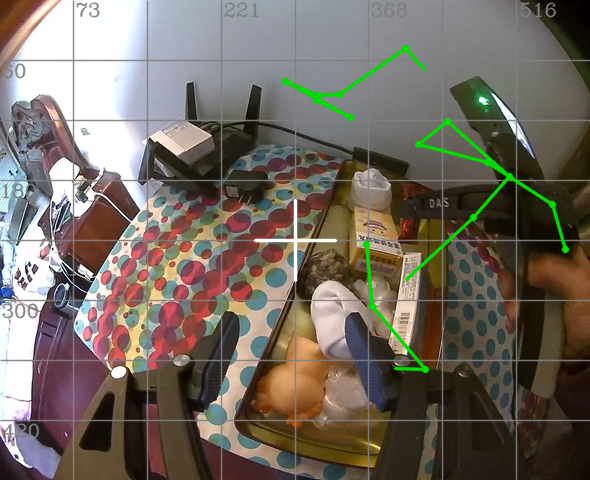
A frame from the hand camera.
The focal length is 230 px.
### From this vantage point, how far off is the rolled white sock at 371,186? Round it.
0.25m

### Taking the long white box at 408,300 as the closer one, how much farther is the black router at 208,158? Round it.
0.14m

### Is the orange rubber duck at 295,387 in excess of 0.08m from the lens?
yep

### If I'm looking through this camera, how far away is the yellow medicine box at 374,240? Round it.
0.21m

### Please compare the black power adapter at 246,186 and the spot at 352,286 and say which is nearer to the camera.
the spot at 352,286

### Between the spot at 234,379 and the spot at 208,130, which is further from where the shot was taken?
the spot at 208,130

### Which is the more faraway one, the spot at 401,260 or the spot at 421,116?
the spot at 421,116

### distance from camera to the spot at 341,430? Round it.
0.17m

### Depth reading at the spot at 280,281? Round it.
0.25m

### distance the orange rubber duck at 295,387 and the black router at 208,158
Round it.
0.32m

